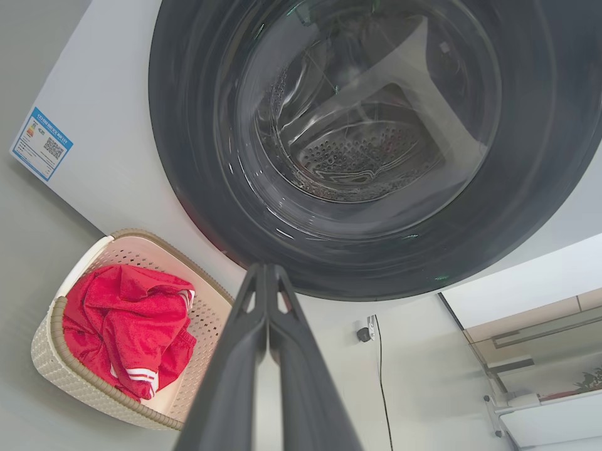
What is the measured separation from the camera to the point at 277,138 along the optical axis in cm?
41.3

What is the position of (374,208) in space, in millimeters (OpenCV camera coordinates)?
(101, -22, 443)

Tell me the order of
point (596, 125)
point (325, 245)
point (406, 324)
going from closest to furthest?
point (596, 125) → point (325, 245) → point (406, 324)

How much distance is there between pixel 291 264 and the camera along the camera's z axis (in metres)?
0.423

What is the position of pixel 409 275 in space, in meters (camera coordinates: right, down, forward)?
(0.137, 0.065, 0.414)

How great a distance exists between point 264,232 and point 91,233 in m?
0.313

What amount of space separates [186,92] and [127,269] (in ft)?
0.783

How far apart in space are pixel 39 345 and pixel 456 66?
21.12 inches

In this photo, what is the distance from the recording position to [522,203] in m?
0.353

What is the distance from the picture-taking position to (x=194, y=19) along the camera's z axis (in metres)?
0.278

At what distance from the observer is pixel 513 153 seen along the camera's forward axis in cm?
34.3

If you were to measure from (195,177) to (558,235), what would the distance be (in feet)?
1.473

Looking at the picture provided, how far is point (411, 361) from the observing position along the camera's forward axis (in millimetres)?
1641

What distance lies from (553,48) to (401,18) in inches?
5.32

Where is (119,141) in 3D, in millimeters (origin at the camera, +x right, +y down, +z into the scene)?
(-237, -110, 375)

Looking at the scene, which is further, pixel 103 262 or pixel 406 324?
pixel 406 324

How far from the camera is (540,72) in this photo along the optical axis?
29.9cm

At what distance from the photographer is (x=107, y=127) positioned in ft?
1.200

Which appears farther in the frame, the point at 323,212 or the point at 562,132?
the point at 323,212

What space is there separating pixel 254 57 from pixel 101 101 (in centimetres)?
19.8

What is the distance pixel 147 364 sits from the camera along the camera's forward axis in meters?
0.377

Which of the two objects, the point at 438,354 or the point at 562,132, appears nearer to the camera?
the point at 562,132

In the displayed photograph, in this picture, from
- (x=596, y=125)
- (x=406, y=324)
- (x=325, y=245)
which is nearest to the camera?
(x=596, y=125)
